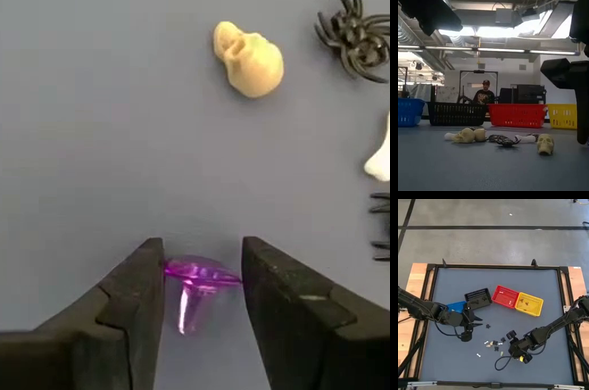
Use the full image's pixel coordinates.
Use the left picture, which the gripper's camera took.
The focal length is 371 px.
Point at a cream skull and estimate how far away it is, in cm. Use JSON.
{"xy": [249, 59], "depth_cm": 10.3}
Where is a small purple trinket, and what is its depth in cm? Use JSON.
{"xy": [193, 283], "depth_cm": 10.8}
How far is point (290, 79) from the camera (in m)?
0.12
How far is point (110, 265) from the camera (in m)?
0.11
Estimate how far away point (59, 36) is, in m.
0.11
